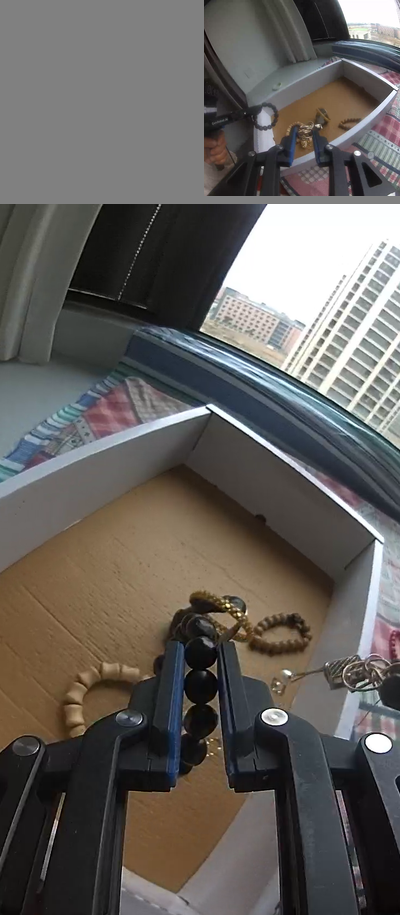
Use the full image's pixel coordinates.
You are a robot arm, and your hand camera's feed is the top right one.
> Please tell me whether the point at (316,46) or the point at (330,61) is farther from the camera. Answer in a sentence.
I think the point at (316,46).
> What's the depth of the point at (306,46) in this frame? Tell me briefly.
Depth: 72.9 centimeters.
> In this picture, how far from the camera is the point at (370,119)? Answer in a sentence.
It's 16.8 centimeters away.
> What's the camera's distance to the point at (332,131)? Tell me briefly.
Close to 28.3 centimeters.
